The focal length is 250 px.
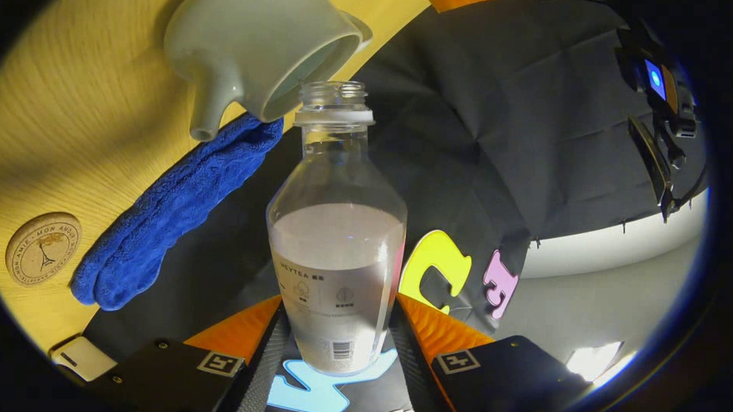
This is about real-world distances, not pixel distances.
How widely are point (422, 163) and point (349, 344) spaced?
2.327ft

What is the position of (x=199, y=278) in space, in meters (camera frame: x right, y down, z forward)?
(-0.322, 0.172, 0.388)

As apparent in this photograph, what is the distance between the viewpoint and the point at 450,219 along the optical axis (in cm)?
80.5

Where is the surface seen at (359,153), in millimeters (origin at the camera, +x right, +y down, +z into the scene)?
(-2, -22, 90)

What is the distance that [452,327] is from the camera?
93mm

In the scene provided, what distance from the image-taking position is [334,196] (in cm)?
8.4

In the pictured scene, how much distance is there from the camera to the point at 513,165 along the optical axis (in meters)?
0.817

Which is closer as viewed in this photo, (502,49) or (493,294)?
(502,49)

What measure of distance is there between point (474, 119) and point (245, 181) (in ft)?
2.419

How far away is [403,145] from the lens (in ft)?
2.246

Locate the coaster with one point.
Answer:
[42,249]

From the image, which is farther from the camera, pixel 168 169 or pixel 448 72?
pixel 448 72

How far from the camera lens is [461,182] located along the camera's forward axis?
87.8 cm

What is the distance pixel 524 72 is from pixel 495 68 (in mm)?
125

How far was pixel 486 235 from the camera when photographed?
0.973 metres

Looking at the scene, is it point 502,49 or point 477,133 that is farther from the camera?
point 477,133

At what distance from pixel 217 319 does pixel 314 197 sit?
1.605 feet

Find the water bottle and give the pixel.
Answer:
(336, 244)

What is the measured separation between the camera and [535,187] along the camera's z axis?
826mm

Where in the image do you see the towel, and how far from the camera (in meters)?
(174, 202), 0.220 meters

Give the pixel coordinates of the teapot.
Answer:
(258, 37)
